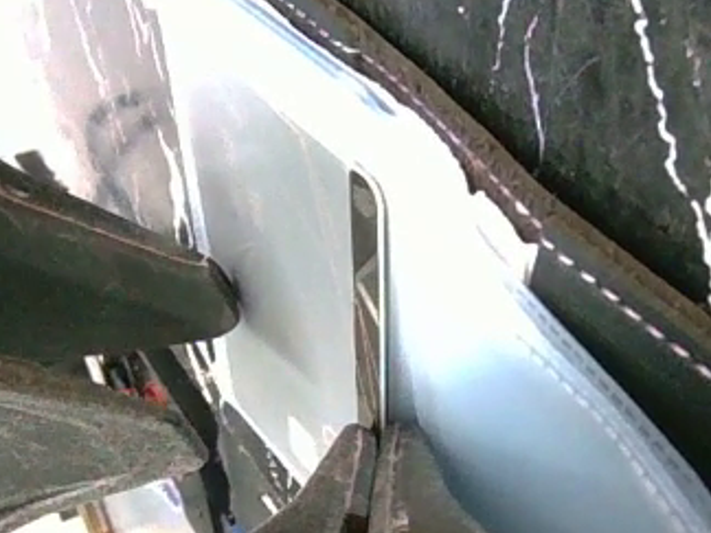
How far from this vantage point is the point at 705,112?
0.080 metres

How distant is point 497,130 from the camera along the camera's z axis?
108 mm

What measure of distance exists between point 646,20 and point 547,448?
4.5cm

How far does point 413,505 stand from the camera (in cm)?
10.2

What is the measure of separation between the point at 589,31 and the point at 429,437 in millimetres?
59

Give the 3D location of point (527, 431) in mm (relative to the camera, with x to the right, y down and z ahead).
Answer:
(19, 18, 103)

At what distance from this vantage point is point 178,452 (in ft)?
0.493

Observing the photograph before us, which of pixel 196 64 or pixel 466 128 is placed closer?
pixel 466 128

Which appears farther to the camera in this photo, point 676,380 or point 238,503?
point 238,503

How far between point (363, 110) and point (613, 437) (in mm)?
48

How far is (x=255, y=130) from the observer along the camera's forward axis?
13.9cm

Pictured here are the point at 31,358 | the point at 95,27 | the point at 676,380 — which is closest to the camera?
the point at 676,380

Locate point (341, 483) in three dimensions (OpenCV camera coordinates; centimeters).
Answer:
(-0.2, 2.6, 11.2)

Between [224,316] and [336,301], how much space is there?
1.76 inches

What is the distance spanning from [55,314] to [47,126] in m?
0.205

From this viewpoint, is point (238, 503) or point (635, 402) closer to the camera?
point (635, 402)

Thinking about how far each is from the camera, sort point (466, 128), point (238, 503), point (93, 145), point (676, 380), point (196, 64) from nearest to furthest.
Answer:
1. point (676, 380)
2. point (466, 128)
3. point (196, 64)
4. point (93, 145)
5. point (238, 503)

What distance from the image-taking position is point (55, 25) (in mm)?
292

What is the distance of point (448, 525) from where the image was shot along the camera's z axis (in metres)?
0.096

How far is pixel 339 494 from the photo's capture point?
0.107 m

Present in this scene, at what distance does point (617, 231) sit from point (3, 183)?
0.365 feet

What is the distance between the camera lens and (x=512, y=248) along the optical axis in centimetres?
9.8

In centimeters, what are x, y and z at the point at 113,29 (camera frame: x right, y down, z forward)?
(-5.7, -5.6, 23.6)
